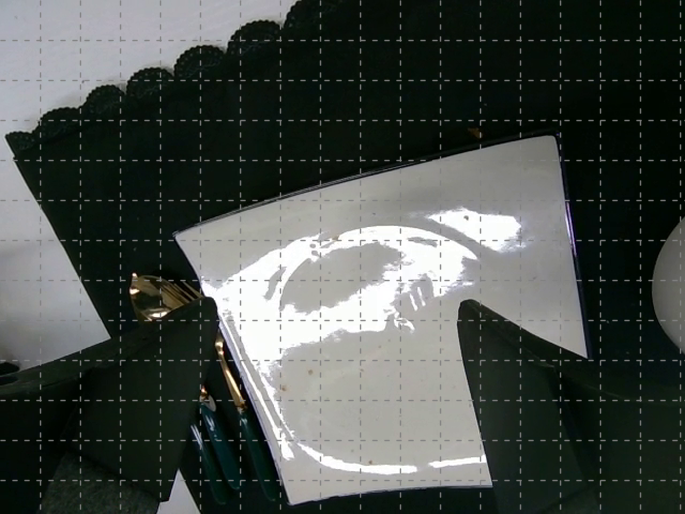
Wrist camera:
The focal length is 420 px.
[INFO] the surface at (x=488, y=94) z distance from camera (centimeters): 20.8
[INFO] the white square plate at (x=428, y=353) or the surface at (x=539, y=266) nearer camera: surface at (x=539, y=266)
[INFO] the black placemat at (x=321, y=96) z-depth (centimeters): 22.6
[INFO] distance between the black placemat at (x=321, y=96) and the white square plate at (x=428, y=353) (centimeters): 16.0
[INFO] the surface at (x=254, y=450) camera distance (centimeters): 30.9
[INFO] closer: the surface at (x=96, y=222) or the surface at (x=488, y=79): surface at (x=488, y=79)
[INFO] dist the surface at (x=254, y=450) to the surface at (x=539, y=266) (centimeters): 23.8
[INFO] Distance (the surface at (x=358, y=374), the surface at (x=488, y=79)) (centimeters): 18.6
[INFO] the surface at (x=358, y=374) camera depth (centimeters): 26.9
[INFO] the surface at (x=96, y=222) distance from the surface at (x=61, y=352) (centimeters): 13.1
